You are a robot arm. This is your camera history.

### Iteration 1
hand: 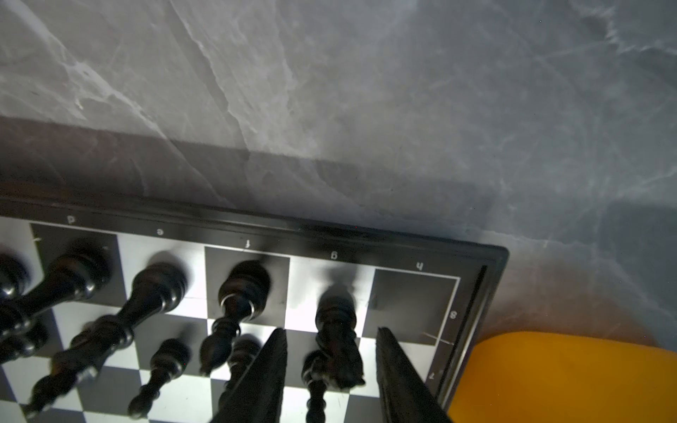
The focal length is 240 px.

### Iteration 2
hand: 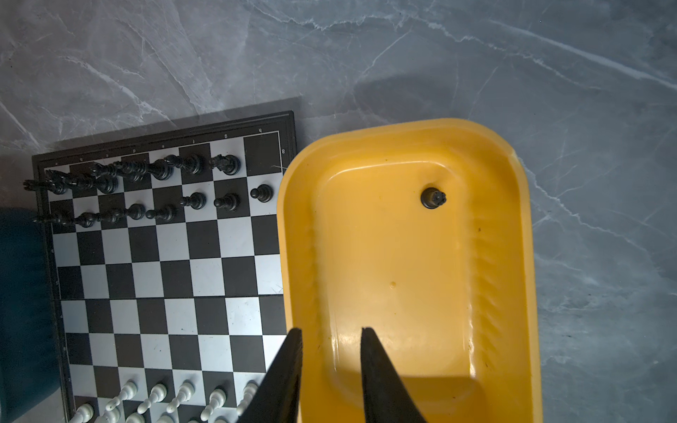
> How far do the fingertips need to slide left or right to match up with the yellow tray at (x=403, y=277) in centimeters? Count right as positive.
+7
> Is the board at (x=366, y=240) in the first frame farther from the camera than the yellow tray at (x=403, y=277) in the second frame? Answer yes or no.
no

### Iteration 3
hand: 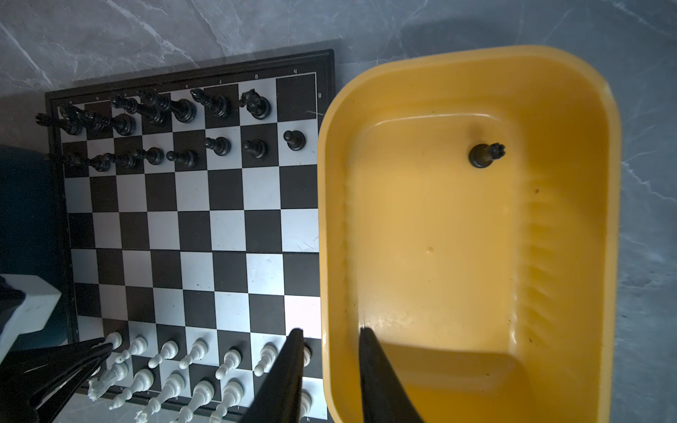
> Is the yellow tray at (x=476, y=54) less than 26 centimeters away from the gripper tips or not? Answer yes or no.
yes
